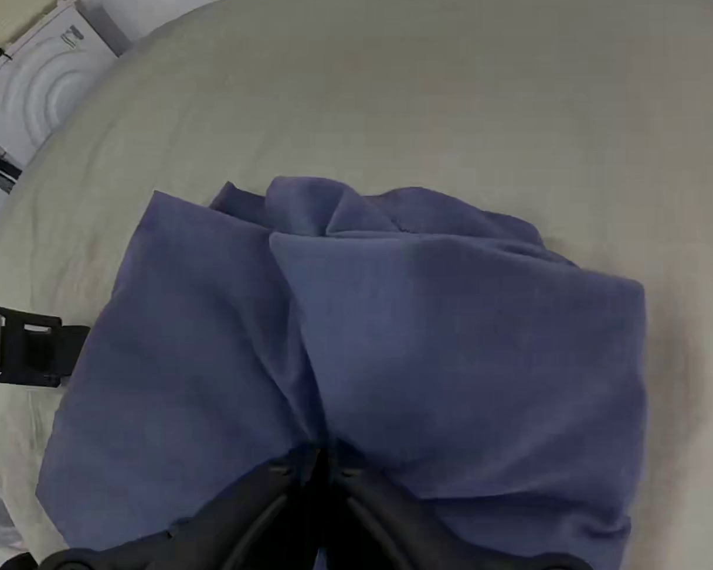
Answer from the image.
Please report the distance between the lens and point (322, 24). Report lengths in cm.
about 28.5 centimeters
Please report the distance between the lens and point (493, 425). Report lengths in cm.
about 9.2 centimeters
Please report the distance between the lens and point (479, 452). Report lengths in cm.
about 9.0 centimeters
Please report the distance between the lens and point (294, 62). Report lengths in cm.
about 25.0 centimeters
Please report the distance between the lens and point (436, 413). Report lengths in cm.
about 9.6 centimeters
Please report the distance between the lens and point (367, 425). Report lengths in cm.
about 9.9 centimeters
